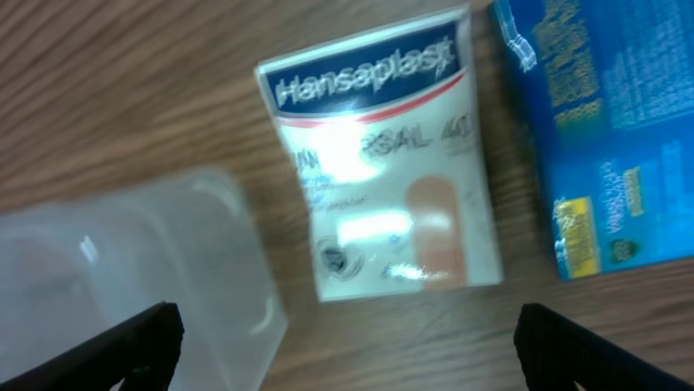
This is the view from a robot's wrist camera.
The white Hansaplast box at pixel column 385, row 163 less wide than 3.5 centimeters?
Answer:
nope
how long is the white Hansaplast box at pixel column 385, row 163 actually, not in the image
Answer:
roughly 10.4 centimeters
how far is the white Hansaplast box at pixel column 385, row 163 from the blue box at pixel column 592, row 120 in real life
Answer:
roughly 7.3 centimeters
